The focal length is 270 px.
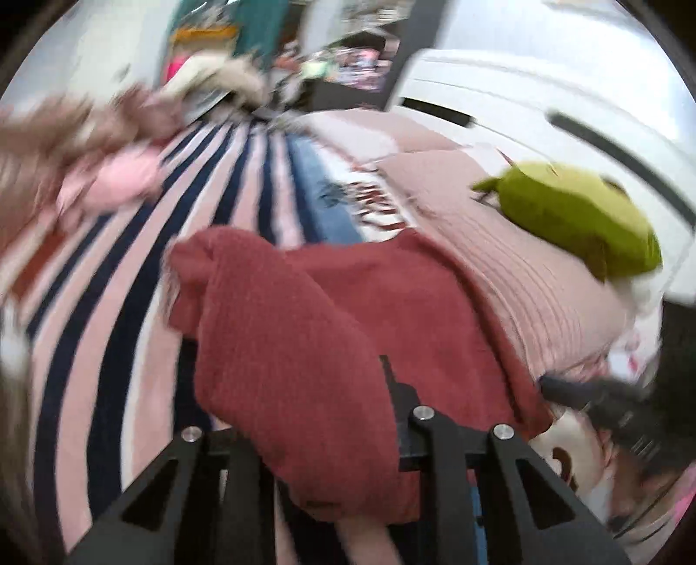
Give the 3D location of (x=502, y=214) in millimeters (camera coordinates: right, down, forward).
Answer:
(306, -156, 437)

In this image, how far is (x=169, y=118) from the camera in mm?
588

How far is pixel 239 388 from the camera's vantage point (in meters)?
0.06

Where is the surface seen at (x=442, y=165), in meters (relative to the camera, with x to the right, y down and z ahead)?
(0.233, -0.308, 0.555)

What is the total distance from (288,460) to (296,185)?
20.41 inches

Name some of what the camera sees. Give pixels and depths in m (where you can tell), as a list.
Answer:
- white headboard (566,100)
- ribbed pink blanket (522,270): 0.299 m
- red knitted garment (392,304): 0.261 m
- green plush toy (574,217)

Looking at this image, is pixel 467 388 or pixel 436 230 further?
pixel 436 230

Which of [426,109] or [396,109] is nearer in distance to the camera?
[426,109]

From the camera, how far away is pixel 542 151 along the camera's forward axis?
52.4 centimetres

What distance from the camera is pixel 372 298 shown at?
0.869 feet

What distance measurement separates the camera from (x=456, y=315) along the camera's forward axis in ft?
0.84

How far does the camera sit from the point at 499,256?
0.33m

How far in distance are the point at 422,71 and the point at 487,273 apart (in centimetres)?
121.8

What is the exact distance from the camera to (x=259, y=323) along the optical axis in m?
0.07

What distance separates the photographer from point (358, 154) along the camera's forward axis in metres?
0.70

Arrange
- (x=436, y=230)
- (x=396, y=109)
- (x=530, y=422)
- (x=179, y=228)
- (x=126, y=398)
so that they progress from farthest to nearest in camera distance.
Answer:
(x=396, y=109), (x=436, y=230), (x=179, y=228), (x=530, y=422), (x=126, y=398)

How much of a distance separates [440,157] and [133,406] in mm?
746

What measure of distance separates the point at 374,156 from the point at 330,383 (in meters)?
0.75
